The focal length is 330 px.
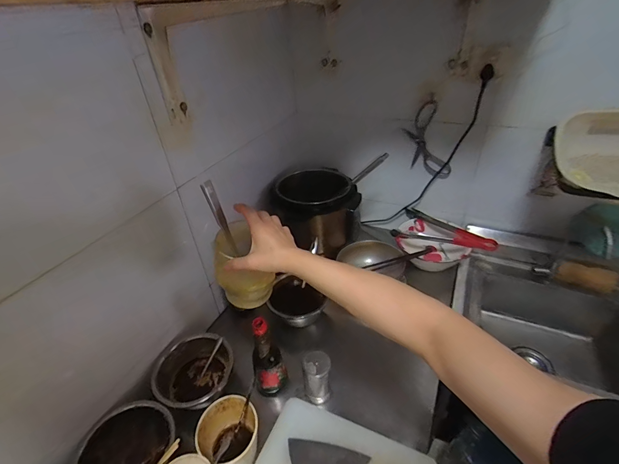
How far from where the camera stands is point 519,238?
0.995 meters

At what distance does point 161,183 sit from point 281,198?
357 mm

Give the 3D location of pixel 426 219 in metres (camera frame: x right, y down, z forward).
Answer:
(0.393, -0.042, 1.092)

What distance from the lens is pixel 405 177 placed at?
1077 mm

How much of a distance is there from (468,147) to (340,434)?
806 millimetres

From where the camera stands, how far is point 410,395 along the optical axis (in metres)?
0.852

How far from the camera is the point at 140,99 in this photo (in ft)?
1.944

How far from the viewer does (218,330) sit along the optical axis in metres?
0.909

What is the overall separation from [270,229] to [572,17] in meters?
0.748

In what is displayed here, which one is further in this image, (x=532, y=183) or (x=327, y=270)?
(x=532, y=183)

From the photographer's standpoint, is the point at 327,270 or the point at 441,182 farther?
the point at 441,182

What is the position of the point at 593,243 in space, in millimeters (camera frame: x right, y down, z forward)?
(719, 28, 822)

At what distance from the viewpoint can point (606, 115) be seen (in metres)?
0.785

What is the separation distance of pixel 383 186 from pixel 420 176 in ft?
0.429

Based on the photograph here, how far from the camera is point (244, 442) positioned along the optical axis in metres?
0.629

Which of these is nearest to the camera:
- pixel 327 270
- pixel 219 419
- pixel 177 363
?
pixel 327 270

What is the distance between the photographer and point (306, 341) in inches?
36.90

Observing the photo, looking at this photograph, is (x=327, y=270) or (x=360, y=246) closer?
(x=327, y=270)

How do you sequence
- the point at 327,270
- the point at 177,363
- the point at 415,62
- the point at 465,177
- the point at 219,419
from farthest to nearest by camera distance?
the point at 465,177, the point at 415,62, the point at 177,363, the point at 219,419, the point at 327,270

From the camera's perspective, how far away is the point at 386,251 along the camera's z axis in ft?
3.293

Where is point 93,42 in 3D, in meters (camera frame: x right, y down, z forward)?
(-0.338, -0.296, 0.508)

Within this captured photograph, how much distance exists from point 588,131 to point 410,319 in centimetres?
77.1

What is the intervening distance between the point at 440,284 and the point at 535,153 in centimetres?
43.6
